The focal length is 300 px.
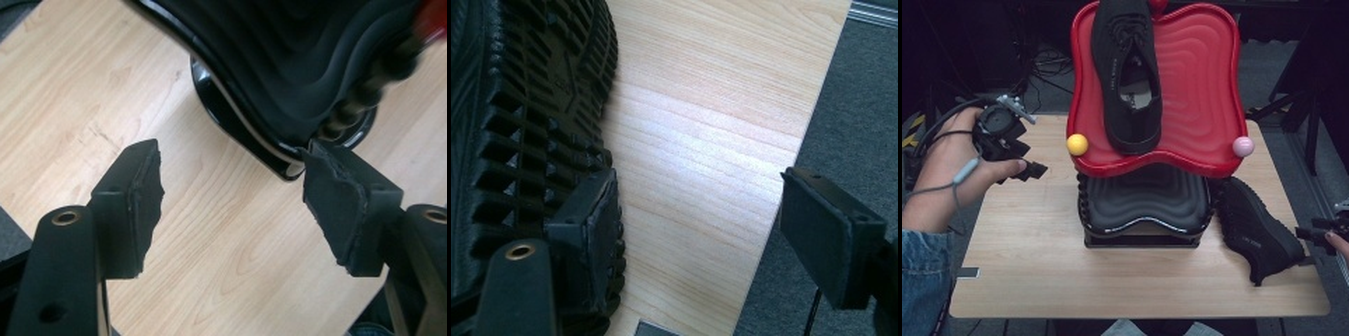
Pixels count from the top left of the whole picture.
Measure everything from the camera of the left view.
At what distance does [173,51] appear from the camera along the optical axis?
413mm

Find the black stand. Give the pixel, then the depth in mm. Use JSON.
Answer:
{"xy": [294, 77], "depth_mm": 269}

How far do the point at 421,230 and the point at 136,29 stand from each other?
44.1cm

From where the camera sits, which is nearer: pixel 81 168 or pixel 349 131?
pixel 349 131

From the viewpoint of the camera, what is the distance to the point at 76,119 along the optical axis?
402 mm

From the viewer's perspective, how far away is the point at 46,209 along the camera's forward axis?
38.2cm

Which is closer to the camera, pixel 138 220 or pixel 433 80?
pixel 138 220

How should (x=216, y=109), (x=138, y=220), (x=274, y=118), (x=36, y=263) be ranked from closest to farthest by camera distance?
(x=36, y=263)
(x=138, y=220)
(x=274, y=118)
(x=216, y=109)

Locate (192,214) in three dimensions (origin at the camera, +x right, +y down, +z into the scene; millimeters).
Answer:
(-39, 58, 373)

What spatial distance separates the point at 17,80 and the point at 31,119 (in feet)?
0.214

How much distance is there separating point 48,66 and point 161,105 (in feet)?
0.582

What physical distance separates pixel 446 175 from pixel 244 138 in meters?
0.243

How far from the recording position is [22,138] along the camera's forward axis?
40.0 centimetres

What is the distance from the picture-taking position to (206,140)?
15.28 inches

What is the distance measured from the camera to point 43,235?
0.222ft

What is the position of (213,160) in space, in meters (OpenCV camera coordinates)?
(-0.014, -0.010, 0.383)

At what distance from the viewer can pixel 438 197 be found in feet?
1.193

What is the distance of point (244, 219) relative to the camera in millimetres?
369
